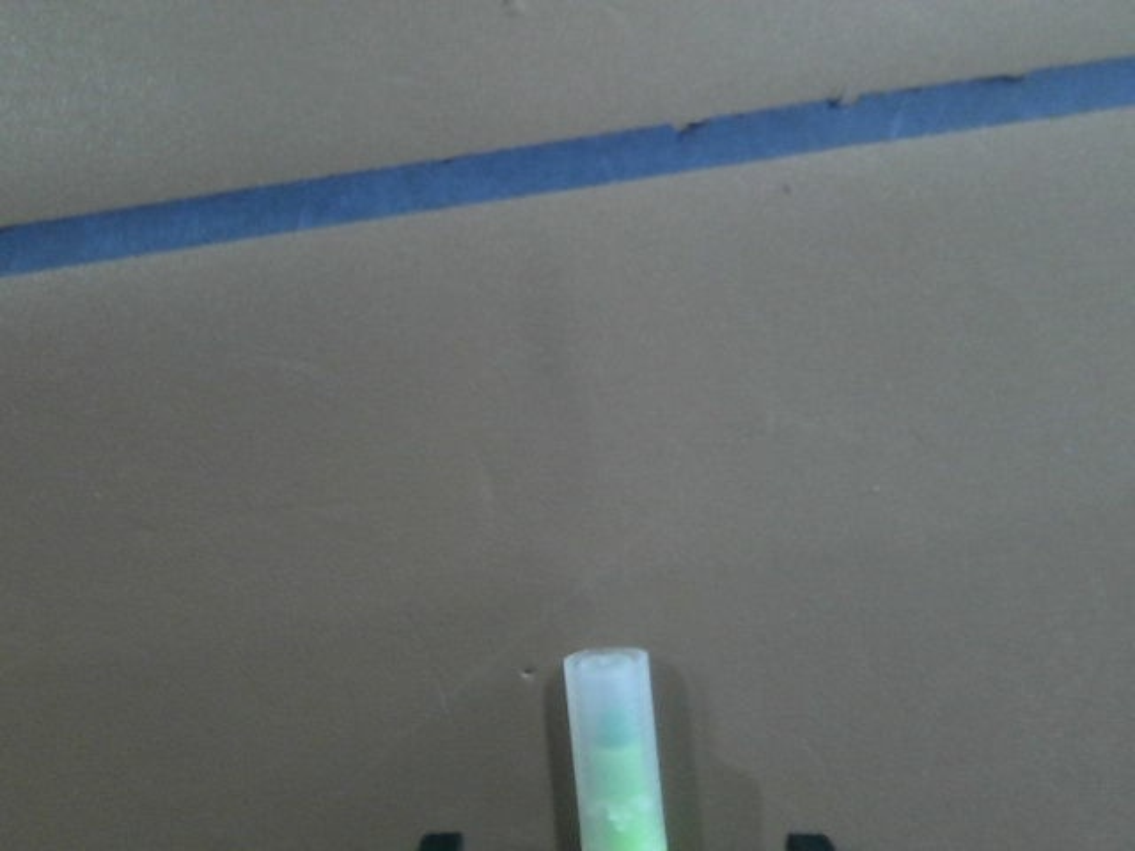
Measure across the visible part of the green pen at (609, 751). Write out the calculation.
Real size ~ 1.5 cm
Endpoints: (574, 755), (655, 747)
Size in the image = sqrt((655 - 574)**2 + (755 - 747)**2) = 81 px
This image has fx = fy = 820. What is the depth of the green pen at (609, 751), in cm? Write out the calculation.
Distance from the camera = focal length * real size / size in the image = 820 * 1.5 / 81 = 15.2 cm
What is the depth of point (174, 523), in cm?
16.2
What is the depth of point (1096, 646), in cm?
15.9
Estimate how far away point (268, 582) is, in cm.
16.1
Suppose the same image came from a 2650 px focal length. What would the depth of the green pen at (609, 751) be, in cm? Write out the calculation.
Distance from the camera = focal length * real size / size in the image = 2650 * 1.5 / 81 = 49.1 cm
